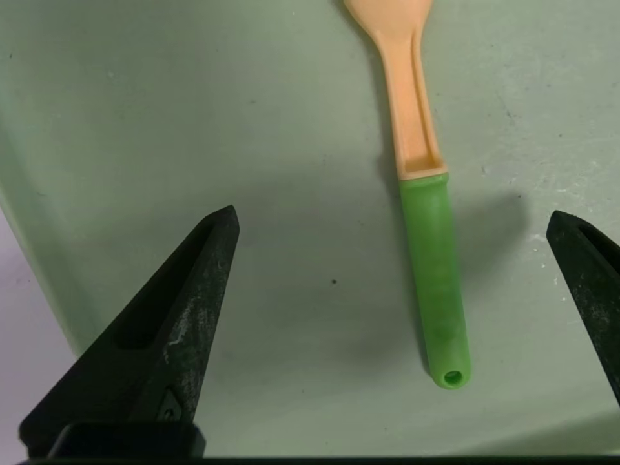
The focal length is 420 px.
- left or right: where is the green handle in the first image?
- right
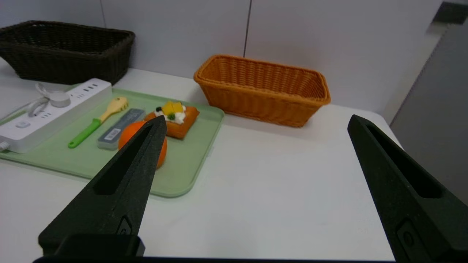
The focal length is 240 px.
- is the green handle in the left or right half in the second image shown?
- left
